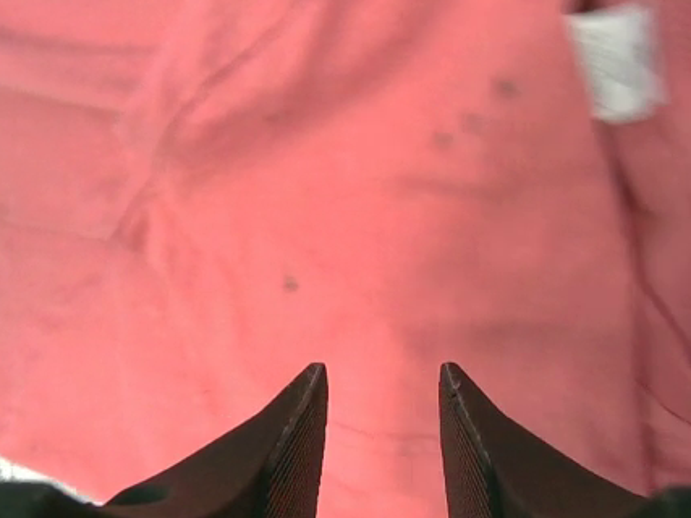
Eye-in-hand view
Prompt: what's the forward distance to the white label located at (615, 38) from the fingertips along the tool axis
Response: About 59 mm, forward only.

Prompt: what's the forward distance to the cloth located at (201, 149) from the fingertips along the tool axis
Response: About 103 mm, forward only.

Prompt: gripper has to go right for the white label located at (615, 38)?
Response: yes

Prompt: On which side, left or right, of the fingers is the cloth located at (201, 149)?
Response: That's left.

